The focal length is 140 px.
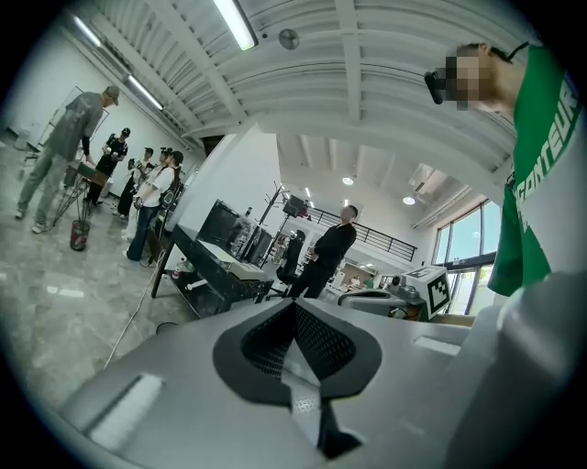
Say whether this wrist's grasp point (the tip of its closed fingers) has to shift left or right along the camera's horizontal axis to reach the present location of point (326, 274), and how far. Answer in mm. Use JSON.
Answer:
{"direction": "right", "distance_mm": 387}

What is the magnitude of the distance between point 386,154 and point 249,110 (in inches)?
183.50

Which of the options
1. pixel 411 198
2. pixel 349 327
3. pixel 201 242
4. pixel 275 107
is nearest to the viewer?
pixel 349 327

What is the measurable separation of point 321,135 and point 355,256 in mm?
6158

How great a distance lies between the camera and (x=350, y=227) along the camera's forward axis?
5.185ft

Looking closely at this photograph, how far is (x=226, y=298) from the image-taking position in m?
0.724

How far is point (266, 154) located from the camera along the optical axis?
9.889 feet

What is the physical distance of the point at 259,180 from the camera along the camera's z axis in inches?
121.76

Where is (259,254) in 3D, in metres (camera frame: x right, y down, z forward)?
(-0.824, 0.572, 3.482)

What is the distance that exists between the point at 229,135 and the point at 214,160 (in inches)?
24.94

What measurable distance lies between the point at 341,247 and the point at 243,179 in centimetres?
214.4

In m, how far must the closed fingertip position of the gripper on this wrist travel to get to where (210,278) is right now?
0.897

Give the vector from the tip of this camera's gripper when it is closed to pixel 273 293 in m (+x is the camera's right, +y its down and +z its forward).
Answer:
(-0.316, 1.042, 2.215)

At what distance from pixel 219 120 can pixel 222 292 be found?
3.202 metres

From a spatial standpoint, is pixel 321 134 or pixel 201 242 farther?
pixel 321 134

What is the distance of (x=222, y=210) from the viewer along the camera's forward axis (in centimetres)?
209.4

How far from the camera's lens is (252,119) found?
178.9cm

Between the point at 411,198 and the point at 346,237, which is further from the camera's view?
the point at 411,198

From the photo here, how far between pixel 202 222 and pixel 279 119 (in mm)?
1779

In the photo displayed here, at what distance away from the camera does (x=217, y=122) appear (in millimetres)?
2194

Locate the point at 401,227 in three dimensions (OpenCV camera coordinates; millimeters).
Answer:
(5369, -214, 5721)

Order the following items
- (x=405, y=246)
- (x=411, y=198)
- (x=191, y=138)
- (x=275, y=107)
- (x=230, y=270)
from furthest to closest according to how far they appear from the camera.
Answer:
1. (x=405, y=246)
2. (x=411, y=198)
3. (x=191, y=138)
4. (x=275, y=107)
5. (x=230, y=270)

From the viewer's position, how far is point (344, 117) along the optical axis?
129.1 centimetres

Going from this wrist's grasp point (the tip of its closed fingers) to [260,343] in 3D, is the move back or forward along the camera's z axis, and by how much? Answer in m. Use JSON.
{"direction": "back", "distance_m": 0.043}

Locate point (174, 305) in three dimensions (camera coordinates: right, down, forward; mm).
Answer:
(-1255, 796, 1127)

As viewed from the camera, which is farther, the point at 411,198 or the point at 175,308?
the point at 411,198

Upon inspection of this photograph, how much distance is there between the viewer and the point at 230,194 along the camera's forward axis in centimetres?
229.0
